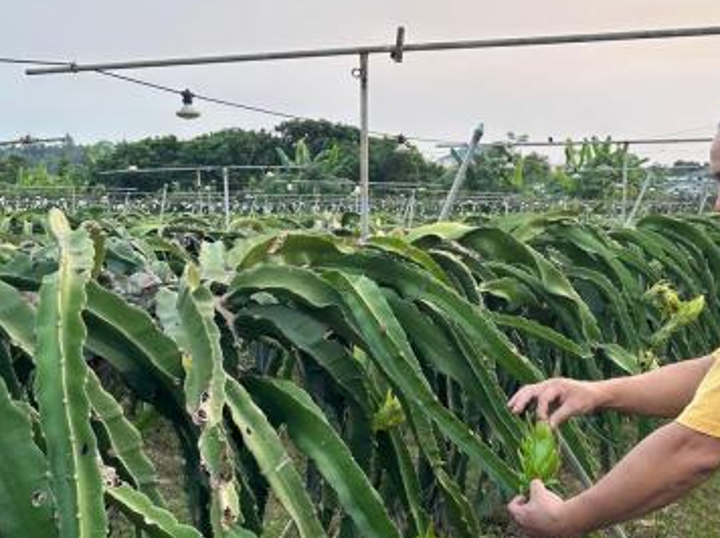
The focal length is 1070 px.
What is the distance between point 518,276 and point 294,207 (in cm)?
1348

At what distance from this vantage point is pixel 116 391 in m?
2.27

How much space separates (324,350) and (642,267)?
2722 millimetres

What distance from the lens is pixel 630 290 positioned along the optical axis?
3.88m

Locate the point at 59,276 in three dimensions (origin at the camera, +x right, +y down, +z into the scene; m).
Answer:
(-0.37, 0.01, 1.35)

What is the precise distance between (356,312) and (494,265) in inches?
47.3

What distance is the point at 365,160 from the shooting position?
320cm

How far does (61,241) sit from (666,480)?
932 mm

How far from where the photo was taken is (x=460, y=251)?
2659 mm

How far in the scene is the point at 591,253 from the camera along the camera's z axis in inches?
149

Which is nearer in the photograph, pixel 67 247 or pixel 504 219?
pixel 67 247

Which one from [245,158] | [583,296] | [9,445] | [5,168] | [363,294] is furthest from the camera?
[245,158]

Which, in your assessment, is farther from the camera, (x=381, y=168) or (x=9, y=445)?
(x=381, y=168)

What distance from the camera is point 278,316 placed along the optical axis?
1812 mm

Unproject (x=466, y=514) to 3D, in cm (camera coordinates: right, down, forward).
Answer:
(17, 40, 172)

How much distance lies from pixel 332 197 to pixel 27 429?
52.8 feet

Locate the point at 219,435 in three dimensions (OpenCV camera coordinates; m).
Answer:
(-0.17, 0.21, 1.33)

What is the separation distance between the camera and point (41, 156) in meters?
29.4

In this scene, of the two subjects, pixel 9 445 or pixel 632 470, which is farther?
pixel 632 470

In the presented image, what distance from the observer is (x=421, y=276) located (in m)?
1.87

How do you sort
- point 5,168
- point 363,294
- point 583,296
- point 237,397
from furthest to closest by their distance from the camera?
point 5,168
point 583,296
point 363,294
point 237,397

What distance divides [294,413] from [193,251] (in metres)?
1.51

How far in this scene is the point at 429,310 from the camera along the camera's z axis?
6.56 ft
